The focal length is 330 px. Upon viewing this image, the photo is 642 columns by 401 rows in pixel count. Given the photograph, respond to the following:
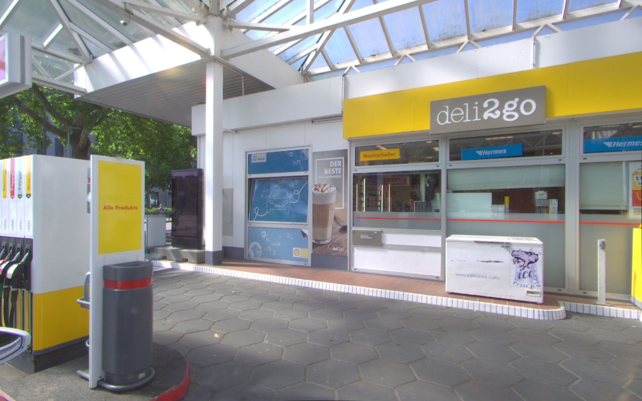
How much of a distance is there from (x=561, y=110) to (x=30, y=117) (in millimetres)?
28005

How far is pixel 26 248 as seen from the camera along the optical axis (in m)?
2.88

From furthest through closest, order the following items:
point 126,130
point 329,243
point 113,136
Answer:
point 113,136
point 126,130
point 329,243

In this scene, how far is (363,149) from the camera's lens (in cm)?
817

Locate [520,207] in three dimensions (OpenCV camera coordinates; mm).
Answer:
(3501, 11, 5771)

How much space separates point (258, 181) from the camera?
870 cm

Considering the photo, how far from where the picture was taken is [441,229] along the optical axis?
642 centimetres

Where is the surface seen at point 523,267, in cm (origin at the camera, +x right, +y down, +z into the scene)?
(304, 88, 494)

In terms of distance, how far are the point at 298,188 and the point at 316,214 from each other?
82 cm

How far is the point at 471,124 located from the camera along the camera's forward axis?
19.0ft

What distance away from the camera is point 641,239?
4.80m

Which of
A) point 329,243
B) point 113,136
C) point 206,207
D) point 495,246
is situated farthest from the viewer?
point 113,136

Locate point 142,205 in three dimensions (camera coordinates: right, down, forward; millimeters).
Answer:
(-1563, -14, 2867)

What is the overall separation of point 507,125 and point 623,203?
81.9 inches

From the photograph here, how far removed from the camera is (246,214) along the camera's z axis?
8715mm

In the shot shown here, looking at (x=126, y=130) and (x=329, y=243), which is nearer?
(x=329, y=243)

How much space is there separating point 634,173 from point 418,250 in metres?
3.52

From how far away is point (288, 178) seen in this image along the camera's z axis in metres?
8.24

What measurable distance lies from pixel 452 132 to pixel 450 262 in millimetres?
2258

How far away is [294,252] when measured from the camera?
800cm

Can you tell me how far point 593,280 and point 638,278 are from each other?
1.73 feet

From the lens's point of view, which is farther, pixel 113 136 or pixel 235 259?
pixel 113 136
